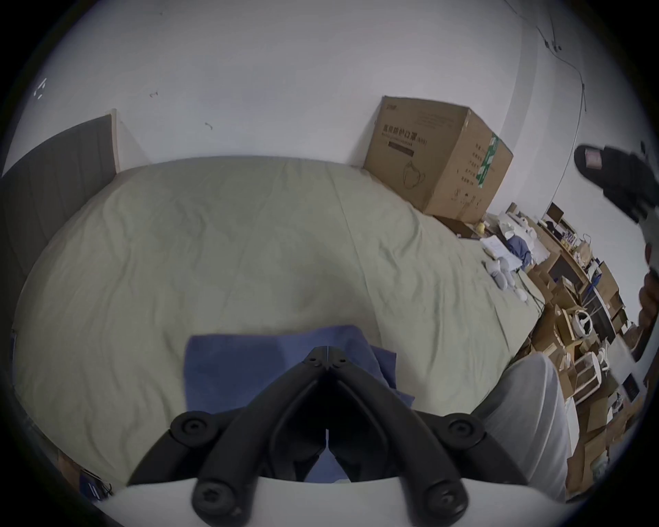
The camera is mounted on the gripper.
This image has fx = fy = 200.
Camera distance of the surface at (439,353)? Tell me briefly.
Looks like 26.2 cm.
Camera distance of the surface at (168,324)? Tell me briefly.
Looks like 19.6 cm.
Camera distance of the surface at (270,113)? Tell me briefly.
Looks like 77.3 cm.
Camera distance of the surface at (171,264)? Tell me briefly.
Looks like 26.7 cm.
